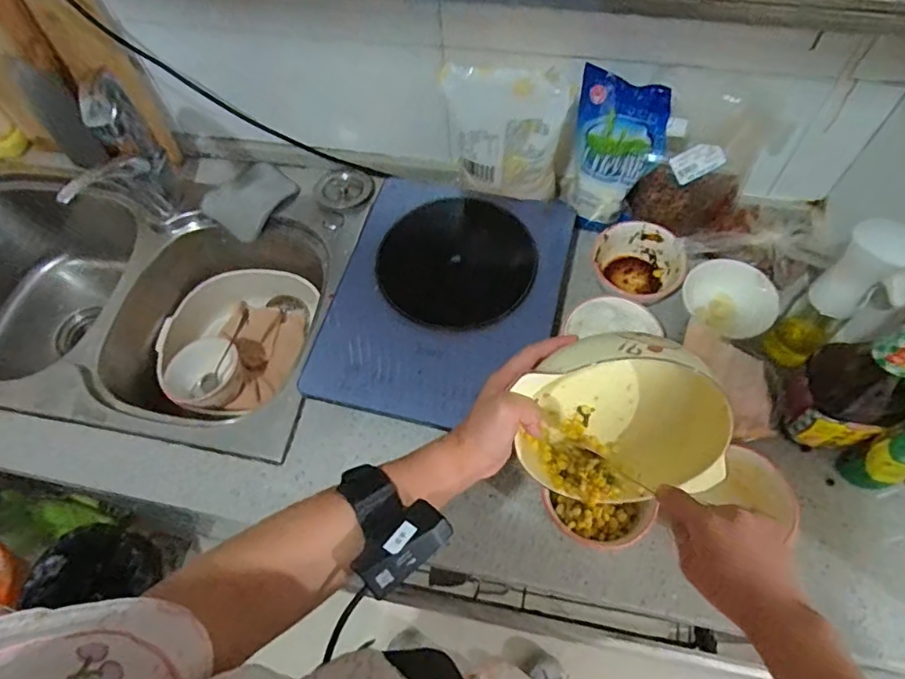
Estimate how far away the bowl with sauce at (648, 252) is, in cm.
74.3
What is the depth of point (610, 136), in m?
0.674
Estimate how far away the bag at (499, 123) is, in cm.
71.1
